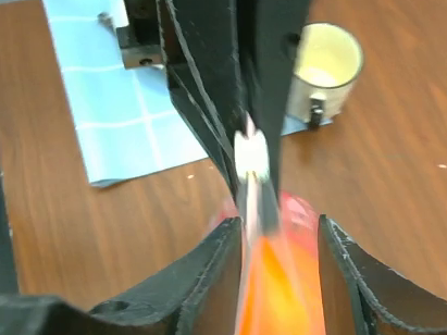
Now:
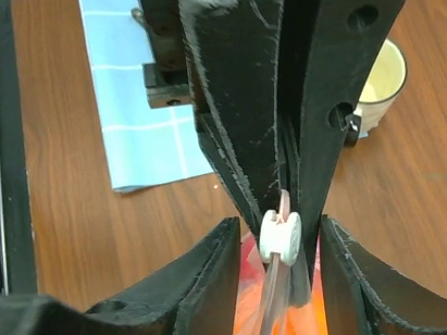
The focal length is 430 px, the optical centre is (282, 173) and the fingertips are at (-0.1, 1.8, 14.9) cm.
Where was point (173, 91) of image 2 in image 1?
[145, 51]
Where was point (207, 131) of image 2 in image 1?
[178, 83]
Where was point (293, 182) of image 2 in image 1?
[254, 109]
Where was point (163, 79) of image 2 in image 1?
[135, 38]
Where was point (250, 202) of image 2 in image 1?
[218, 138]
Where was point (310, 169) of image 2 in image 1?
[268, 98]
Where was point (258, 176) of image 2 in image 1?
[223, 104]
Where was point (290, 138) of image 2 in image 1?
[250, 70]
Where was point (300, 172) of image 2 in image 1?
[260, 100]
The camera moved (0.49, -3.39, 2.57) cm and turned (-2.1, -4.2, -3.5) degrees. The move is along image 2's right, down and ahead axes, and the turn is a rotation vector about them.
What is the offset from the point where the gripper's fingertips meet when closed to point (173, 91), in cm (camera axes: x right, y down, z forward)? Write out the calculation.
In image 1: (145, 51)
Lens distortion: small
Corrected for the turn = (145, 51) rotated by (2.1, 4.2, 3.5) degrees = (186, 29)
Shift in y = 29 - 91 = -62 px
Pixels from centre = 29 - 173 = -144 px
Depth = (focal length * move down - pixels from centre * move ahead) / shift = (430 * (-3.39) - (-144) * 2.57) / (-62) = (-1457.7 - (-370.08)) / (-62) = -1087.62 / (-62) = 17.5 cm
Right of the camera = (x - centre x) * depth / focal length = (173 - 282) * 17.5 / 430 = -4.4 cm
Down from the camera = (y - centre y) * depth / focal length = (91 - 173) * 17.5 / 430 = -3.3 cm
From the fingertips = (right, down, depth) - fingertips = (-4.4, -3.3, 17.5) - (-0.1, 1.8, 14.9) = (-4.3, -5.1, 2.6) cm
Is that point where the fingertips would close? no
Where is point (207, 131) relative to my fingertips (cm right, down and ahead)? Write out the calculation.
In image 1: (178, 83)
Lens distortion: small
Corrected for the turn = (178, 83) rotated by (2.1, 4.2, 3.5) degrees = (216, 63)
Shift in y = 63 - 131 = -68 px
Pixels from centre = 63 - 173 = -110 px
Depth = (focal length * move down - pixels from centre * move ahead) / shift = (430 * (-3.39) - (-110) * 2.57) / (-68) = (-1457.7 - (-282.7)) / (-68) = -1175 / (-68) = 17.3 cm
Right of the camera = (x - centre x) * depth / focal length = (207 - 282) * 17.3 / 430 = -3.0 cm
Down from the camera = (y - centre y) * depth / focal length = (131 - 173) * 17.3 / 430 = -1.7 cm
From the fingertips = (right, down, depth) - fingertips = (-3.0, -1.7, 17.3) - (-0.1, 1.8, 14.9) = (-2.9, -3.5, 2.4) cm
Is that point where the fingertips would close? no
